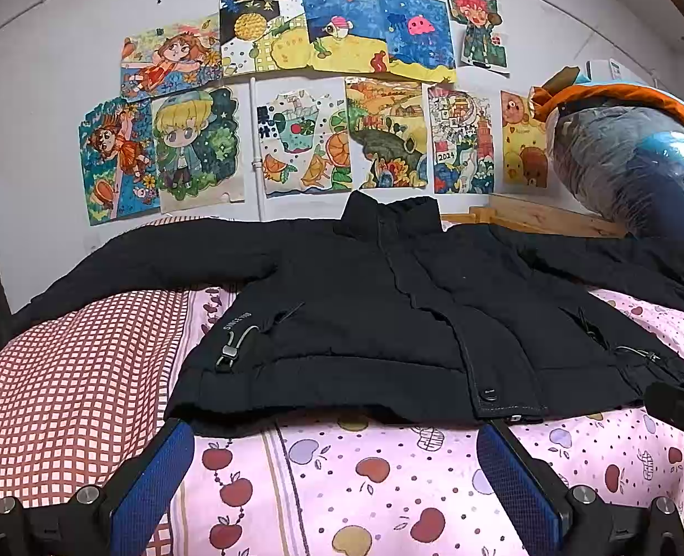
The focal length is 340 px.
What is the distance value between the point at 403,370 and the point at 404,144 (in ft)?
3.027

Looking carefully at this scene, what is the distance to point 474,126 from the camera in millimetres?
1030

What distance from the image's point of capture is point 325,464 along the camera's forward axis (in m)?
0.172

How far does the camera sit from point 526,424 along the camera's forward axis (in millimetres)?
196

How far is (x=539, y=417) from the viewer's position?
192mm

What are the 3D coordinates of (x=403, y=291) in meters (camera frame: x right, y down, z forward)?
(0.088, 0.018, 0.489)

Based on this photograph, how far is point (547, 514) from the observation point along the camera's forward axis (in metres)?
0.055

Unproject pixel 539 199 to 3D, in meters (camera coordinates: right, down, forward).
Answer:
(0.772, -0.332, 1.170)

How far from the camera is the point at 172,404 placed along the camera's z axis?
182 millimetres

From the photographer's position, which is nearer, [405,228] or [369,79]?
[405,228]

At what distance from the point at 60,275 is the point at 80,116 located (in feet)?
1.632

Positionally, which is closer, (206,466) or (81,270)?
(206,466)

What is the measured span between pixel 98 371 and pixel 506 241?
681 millimetres

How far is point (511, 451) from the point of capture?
8.2 centimetres

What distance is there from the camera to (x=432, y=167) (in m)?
1.033

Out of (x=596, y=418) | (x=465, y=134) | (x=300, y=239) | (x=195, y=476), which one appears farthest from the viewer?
(x=465, y=134)

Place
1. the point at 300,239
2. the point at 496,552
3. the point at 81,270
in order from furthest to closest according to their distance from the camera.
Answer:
1. the point at 300,239
2. the point at 81,270
3. the point at 496,552

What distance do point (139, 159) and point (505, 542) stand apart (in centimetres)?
105.7

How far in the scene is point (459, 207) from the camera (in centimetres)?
109.0

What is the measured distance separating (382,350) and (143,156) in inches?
35.86

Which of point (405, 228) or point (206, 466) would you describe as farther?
point (405, 228)

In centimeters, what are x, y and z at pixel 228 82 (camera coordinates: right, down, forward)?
(-30.9, -56.1, 81.4)

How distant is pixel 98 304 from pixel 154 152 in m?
0.673
